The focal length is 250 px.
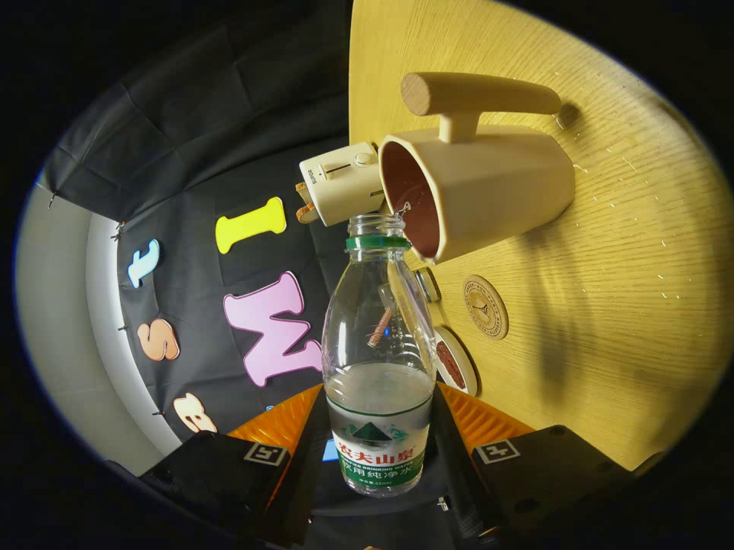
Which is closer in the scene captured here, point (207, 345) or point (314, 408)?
point (314, 408)

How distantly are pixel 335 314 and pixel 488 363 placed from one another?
36.7 centimetres

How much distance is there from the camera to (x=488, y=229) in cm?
11.8

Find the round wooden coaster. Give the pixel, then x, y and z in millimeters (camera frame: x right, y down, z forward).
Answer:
(485,307), at (157, 49, 304)

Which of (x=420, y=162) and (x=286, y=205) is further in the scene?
(x=286, y=205)

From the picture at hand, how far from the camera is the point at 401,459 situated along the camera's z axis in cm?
10.0

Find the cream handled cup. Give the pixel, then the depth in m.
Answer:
(481, 190), 0.100 m

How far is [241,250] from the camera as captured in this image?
784 millimetres

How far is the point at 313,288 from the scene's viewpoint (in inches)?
28.83

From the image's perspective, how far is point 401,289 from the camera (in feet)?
0.379

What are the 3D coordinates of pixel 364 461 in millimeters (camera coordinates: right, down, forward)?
(-4, 117, 100)

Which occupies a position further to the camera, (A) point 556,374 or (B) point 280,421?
(A) point 556,374

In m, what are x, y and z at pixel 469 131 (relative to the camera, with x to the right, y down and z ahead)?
(0.045, -0.077, 0.090)

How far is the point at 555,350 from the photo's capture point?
18.5cm

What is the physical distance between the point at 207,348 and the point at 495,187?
3.123 ft

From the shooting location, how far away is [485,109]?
0.072 m

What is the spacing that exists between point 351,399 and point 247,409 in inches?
33.17

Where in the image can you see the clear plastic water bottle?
[378,366]

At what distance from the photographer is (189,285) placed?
77.7 cm

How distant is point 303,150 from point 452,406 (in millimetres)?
1066
